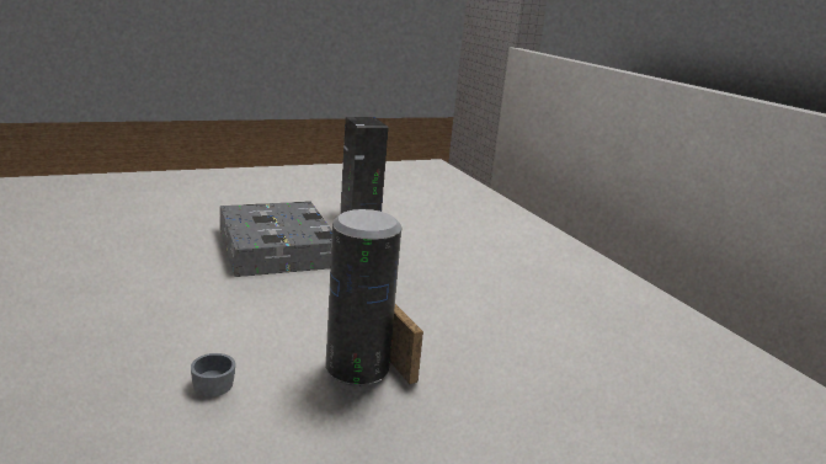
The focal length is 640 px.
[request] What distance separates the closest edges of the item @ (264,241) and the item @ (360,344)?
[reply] 6.5 in
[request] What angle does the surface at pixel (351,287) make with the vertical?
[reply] 0 deg
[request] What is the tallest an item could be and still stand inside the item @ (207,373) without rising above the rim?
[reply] 0.5 in
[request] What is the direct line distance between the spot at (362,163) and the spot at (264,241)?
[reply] 6.8 in
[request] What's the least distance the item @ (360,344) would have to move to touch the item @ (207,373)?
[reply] 2.8 in
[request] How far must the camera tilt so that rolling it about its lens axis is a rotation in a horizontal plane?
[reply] 68 deg
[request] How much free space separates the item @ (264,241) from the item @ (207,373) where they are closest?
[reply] 6.7 in
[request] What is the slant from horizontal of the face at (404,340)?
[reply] 90 deg
